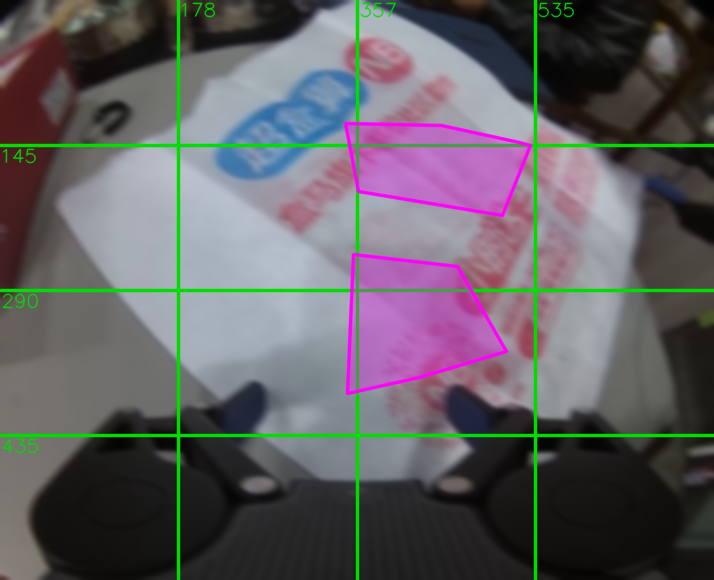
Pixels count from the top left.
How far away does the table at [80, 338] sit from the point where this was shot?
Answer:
approx. 5 in
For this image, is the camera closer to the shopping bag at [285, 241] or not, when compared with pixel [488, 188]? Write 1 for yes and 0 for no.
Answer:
1
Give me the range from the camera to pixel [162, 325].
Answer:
approx. 6 in
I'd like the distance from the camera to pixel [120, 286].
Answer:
approx. 6 in
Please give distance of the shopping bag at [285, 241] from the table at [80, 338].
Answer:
approx. 5 in
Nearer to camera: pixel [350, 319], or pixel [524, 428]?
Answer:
pixel [524, 428]
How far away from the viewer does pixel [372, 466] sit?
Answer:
approx. 6 in
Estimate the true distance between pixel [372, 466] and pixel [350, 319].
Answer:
approx. 3 in
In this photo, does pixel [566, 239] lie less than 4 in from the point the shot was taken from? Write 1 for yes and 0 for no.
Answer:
0
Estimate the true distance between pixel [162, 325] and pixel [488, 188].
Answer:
approx. 9 in
